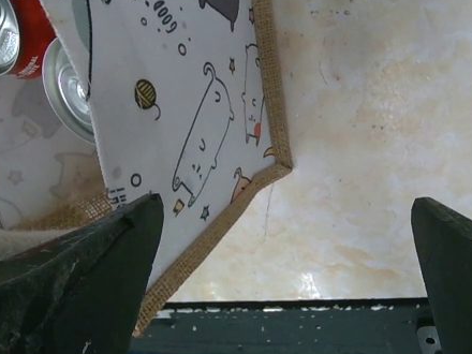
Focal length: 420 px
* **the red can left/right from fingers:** 11.7 cm left.
